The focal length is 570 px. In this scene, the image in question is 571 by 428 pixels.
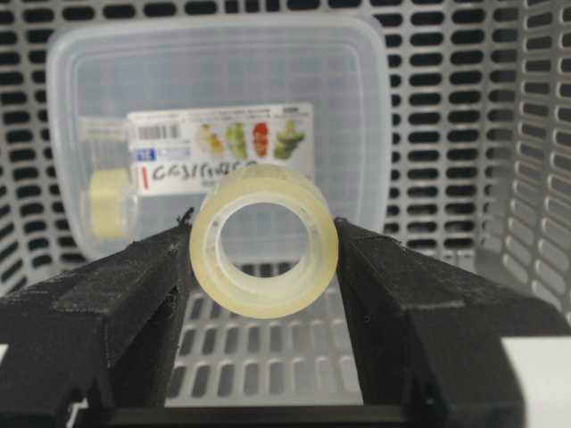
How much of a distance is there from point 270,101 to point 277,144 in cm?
2.7

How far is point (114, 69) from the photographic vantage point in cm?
34.1

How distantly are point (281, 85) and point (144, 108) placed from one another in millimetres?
85

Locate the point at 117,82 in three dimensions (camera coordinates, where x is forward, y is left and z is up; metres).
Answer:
(0.342, 0.095, 0.077)

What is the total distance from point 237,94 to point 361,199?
0.101 metres

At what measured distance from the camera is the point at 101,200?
32.6 cm

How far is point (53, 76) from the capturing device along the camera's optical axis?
337 mm

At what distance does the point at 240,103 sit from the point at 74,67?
0.101 meters

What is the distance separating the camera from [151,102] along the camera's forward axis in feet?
1.131

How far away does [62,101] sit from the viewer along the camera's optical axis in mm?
340

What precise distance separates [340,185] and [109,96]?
0.152 m

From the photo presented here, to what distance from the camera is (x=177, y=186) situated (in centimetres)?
35.8

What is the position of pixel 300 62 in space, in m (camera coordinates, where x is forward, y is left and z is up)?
(0.338, -0.015, 0.088)

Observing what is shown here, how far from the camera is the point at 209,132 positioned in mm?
349

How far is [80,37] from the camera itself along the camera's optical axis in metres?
0.335

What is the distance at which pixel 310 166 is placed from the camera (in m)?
0.355

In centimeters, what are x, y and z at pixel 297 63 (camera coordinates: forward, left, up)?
(33.8, -1.3, 8.8)

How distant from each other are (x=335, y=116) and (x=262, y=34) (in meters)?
0.065
